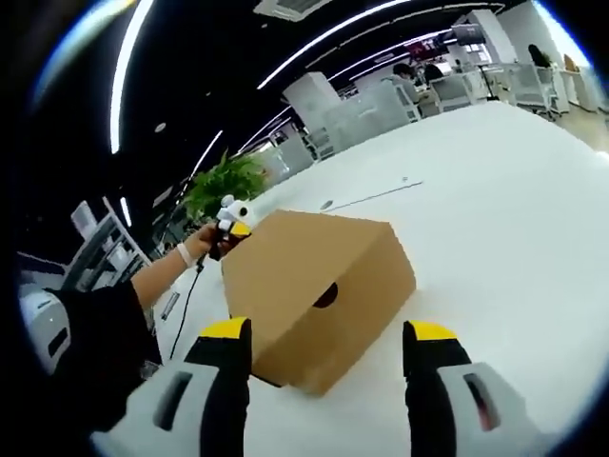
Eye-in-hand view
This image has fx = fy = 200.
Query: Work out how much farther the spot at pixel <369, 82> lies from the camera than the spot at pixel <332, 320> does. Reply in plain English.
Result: From the viewpoint, the spot at pixel <369, 82> is farther than the spot at pixel <332, 320> by approximately 4253 mm.
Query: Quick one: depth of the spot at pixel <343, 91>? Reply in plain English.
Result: The spot at pixel <343, 91> is at a depth of 4716 mm.
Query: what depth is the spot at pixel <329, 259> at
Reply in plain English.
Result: The range from the camera to the spot at pixel <329, 259> is 159 mm.
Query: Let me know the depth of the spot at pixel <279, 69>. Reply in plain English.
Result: The distance from the camera to the spot at pixel <279, 69> is 3219 mm.
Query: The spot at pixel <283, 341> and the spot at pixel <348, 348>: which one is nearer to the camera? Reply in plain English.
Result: Of the spot at pixel <283, 341> and the spot at pixel <348, 348>, nearest the camera position is the spot at pixel <283, 341>.
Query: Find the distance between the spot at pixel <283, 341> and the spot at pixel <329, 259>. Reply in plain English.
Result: Taking depth into account, the spot at pixel <283, 341> and the spot at pixel <329, 259> are 73 mm apart.
